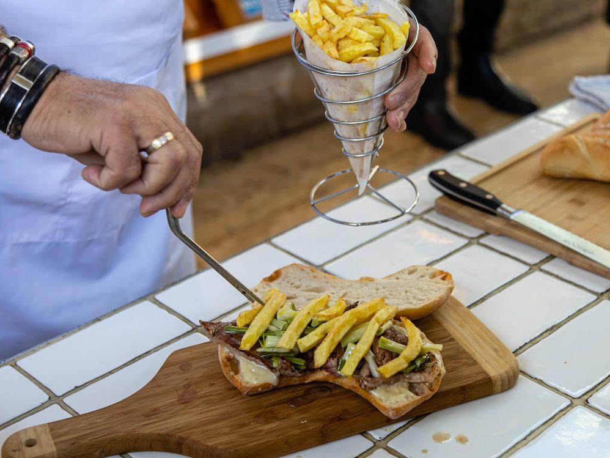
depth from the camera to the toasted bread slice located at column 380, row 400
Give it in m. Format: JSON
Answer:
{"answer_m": 1.122}
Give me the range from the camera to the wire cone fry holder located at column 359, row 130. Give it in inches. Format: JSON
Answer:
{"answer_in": 47.6}
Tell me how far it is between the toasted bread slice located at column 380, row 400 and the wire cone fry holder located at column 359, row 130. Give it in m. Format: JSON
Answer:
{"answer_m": 0.269}
